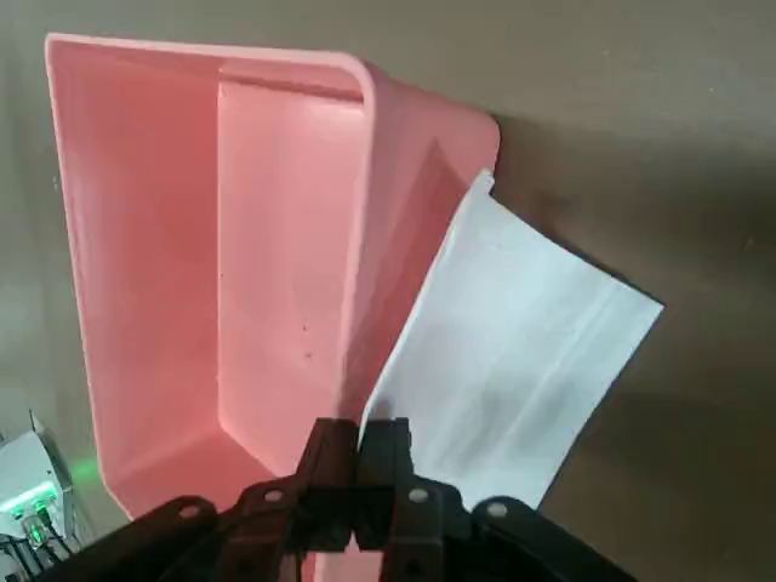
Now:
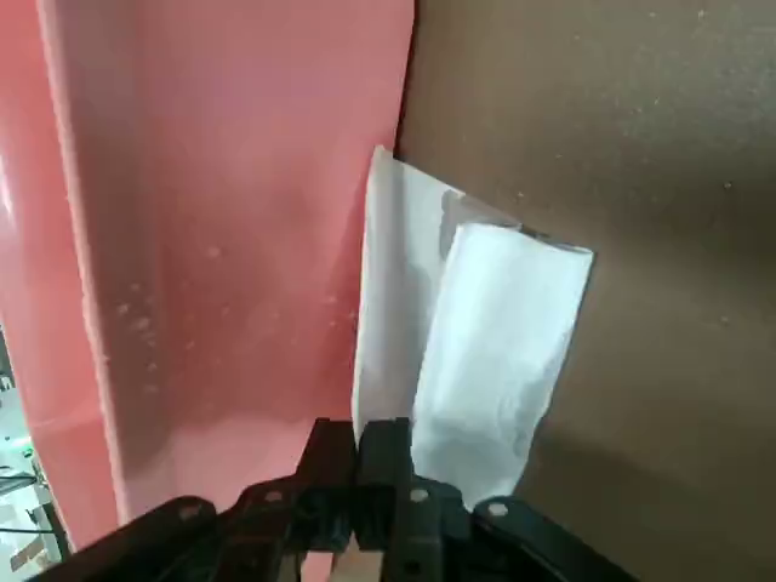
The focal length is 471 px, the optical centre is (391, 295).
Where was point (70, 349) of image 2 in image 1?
[143, 398]
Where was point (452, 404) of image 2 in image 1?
[534, 407]
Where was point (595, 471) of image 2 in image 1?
[642, 441]
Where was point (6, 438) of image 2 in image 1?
out of view
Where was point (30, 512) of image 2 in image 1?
out of view
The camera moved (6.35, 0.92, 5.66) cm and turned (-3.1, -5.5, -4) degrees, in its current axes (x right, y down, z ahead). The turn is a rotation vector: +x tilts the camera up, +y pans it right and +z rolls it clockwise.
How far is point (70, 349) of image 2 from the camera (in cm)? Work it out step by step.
Same point in image 1: (143, 398)
Lens distortion: small
Without the rotation = (143, 398) rotated by (3.1, 5.5, 4) degrees = (195, 353)
Shift in x = 195 - 70 = 125 px
Pixels from centre = 195 - 391 = -196 px
Depth = (focal length * move right - pixels from centre * move ahead) / shift = (471 * 6.35 - (-196) * 5.66) / 125 = (2990.85 - (-1109.36)) / 125 = 4100.21 / 125 = 32.8 cm
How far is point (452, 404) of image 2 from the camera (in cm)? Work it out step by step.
Same point in image 1: (534, 407)
Lens distortion: small
Without the rotation = (534, 407) rotated by (3.1, 5.5, 4) degrees = (575, 395)
Shift in x = 575 - 452 = 123 px
Pixels from centre = 575 - 391 = 184 px
Depth = (focal length * move right - pixels from centre * move ahead) / shift = (471 * 6.35 - 184 * 5.66) / 123 = (2990.85 - 1041.44) / 123 = 1949.41 / 123 = 15.8 cm
